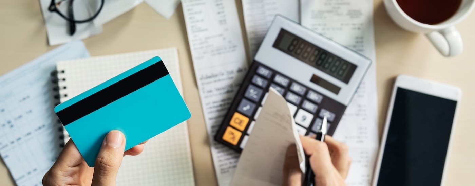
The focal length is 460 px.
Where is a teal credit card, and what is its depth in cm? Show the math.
Location: (124, 109)
Edge pixels: (66, 130), (177, 89)
Size in the image = sqrt((177 - 66)^2 + (130 - 89)^2) = 118 px
Real size ≈ 9.2 cm
Depth = focal length * real size / size in the image = 460 * 9.2 / 118 = 35.9 cm
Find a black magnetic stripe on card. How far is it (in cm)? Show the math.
Location: (113, 92)
Edge pixels: (60, 118), (164, 67)
Size in the image = sqrt((164 - 60)^2 + (118 - 67)^2) = 116 px
Real size ≈ 8.9 cm
Depth = focal length * real size / size in the image = 460 * 8.9 / 116 = 35.3 cm
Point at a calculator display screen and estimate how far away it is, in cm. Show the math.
Location: (314, 56)
Edge pixels: (277, 37), (352, 74)
Size in the image = sqrt((352 - 277)^2 + (74 - 37)^2) = 84 px
Real size ≈ 8.2 cm
Depth = focal length * real size / size in the image = 460 * 8.2 / 84 = 44.9 cm
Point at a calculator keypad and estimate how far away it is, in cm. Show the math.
Location: (290, 91)
Edge pixels: (224, 117), (342, 104)
Size in the image = sqrt((342 - 224)^2 + (117 - 104)^2) = 119 px
Real size ≈ 11.6 cm
Depth = focal length * real size / size in the image = 460 * 11.6 / 119 = 44.8 cm
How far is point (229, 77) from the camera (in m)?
0.462
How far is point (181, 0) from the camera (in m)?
0.458
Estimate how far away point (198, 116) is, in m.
0.460
